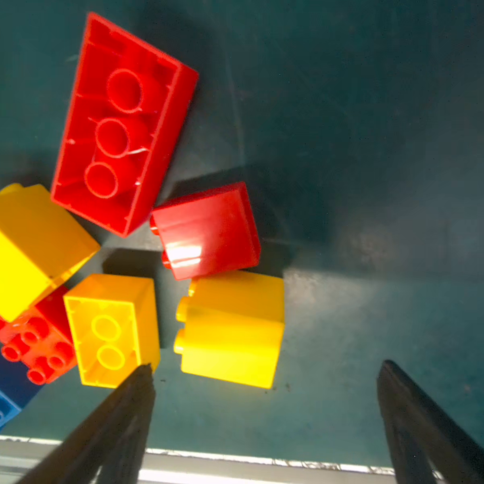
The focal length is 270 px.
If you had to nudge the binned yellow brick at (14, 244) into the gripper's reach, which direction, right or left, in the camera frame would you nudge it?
right
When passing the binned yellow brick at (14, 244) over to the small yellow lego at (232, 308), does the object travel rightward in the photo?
yes
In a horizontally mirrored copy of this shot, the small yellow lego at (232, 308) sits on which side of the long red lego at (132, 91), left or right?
left
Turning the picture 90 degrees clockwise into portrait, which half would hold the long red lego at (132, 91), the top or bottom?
top
